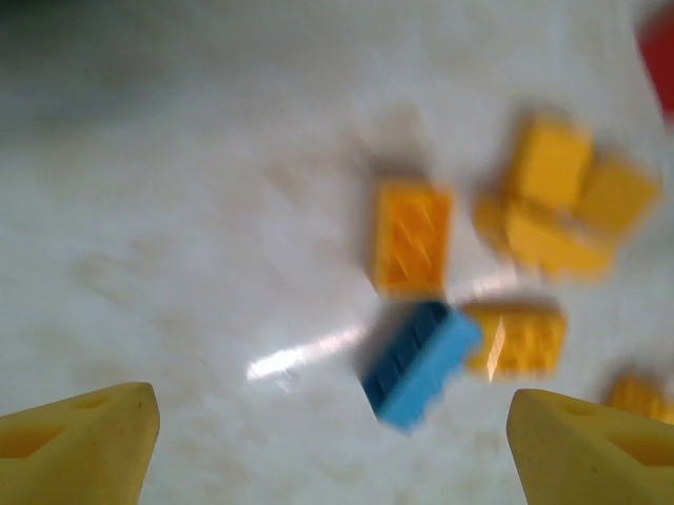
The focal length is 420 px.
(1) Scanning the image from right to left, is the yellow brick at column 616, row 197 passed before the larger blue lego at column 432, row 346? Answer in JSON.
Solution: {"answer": "yes"}
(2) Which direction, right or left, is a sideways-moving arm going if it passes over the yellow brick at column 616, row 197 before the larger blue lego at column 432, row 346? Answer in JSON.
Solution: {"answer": "left"}
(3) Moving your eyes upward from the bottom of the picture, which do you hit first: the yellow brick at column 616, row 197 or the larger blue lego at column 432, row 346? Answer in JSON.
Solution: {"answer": "the larger blue lego"}
